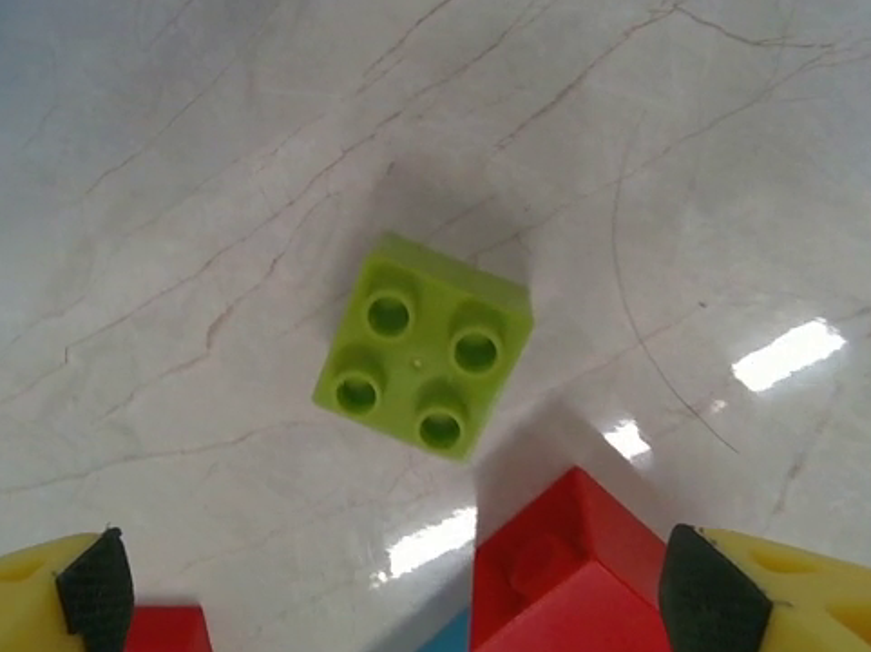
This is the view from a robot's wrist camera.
How much further along its pointing direction must the tool tip go to reach the level of the green square at (424, 346)? Give it in millimeters. Use a full sentence.
Answer:
The green square at (424, 346) lies ahead of the gripper tips, along the gripper axis, by 42 millimetres.
How far do I need to slide sideways to line up with the green square at (424, 346)? Give it in millimeters. Use a full sentence.
Answer:
Centering the tool tip on the green square at (424, 346) calls for a sideways translation of 6 millimetres right.
